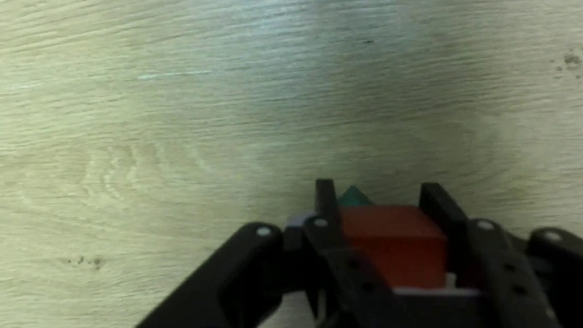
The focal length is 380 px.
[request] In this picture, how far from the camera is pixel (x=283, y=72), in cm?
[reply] About 21.7 cm
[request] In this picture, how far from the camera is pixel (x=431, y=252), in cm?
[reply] About 13.6 cm
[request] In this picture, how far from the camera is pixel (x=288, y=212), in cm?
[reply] About 23.0 cm
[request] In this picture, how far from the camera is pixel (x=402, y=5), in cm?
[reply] About 20.7 cm
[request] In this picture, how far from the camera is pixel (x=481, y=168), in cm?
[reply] About 21.8 cm
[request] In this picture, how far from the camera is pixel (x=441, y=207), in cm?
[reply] About 14.1 cm
